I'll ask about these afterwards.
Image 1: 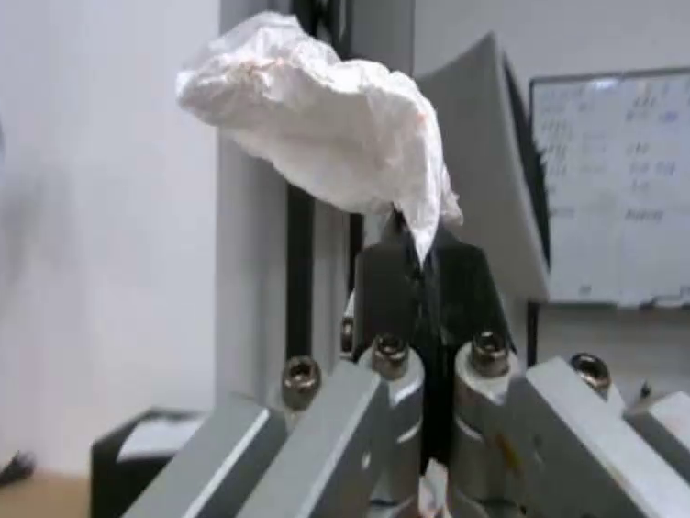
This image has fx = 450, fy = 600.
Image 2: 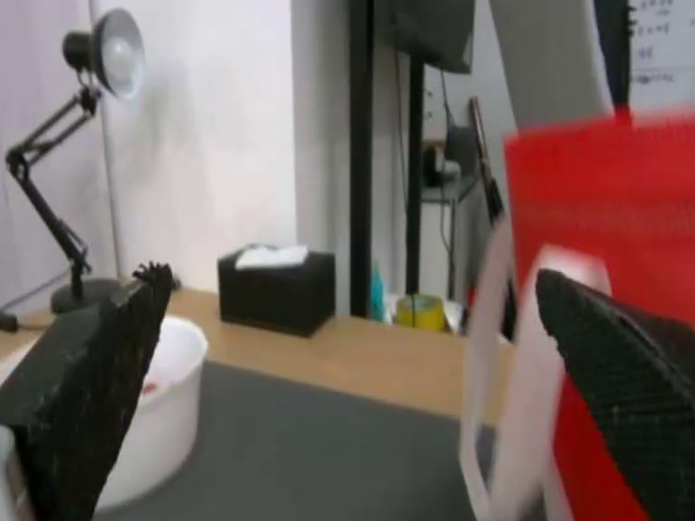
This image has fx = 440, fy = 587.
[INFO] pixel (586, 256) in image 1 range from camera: 2422mm
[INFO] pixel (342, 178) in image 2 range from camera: 1108mm
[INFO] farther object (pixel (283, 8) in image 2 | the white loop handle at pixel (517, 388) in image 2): pixel (283, 8) in image 2
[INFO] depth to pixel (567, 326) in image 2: 118mm
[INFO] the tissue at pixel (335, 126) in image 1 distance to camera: 137mm
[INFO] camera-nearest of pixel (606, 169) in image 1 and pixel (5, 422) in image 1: pixel (5, 422) in image 1
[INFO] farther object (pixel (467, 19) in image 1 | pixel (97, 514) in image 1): pixel (467, 19) in image 1
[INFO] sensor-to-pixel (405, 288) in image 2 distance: 1623mm
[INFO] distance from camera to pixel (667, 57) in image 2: 2313mm
